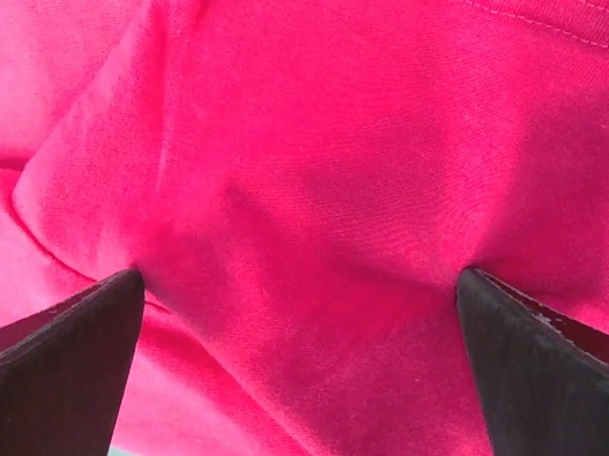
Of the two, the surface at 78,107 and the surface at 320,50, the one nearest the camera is the surface at 320,50.
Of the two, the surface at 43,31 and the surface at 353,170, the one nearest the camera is the surface at 353,170.
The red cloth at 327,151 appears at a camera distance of 5.4 inches.
